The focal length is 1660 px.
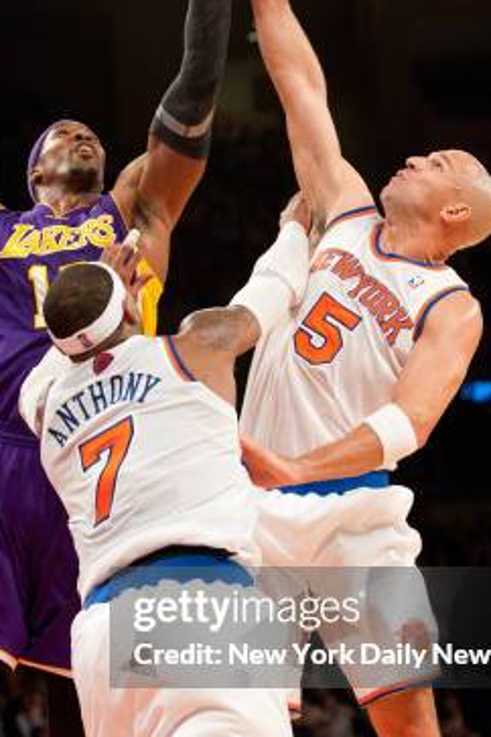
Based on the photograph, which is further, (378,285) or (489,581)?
(489,581)

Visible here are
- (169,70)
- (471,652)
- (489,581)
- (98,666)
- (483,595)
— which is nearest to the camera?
(98,666)

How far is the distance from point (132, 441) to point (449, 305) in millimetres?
1510

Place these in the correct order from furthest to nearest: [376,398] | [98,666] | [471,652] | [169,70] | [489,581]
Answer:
[169,70]
[489,581]
[471,652]
[376,398]
[98,666]

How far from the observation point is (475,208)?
5.88 metres

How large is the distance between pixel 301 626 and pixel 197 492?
989mm

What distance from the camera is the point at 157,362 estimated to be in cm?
469

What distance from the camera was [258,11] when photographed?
6.20 meters

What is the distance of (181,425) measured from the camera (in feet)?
15.2

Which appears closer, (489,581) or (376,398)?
(376,398)

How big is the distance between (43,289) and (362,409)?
3.81ft

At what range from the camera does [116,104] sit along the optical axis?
71.9 ft

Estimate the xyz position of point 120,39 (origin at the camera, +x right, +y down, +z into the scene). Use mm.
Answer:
(-1621, -4263, 21704)

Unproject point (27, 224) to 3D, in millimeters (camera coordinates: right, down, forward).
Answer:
(-765, -505, 5841)

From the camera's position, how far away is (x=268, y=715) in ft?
14.2

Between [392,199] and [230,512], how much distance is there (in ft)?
5.71

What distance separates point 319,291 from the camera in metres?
5.76

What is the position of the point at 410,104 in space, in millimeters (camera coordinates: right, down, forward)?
(2275, -3629, 23108)

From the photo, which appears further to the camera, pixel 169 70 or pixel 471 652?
pixel 169 70

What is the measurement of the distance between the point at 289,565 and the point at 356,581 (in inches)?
8.8

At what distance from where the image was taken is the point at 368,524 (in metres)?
5.45

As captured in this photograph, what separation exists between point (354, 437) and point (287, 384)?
1.86 feet

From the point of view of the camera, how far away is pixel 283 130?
74.0 feet
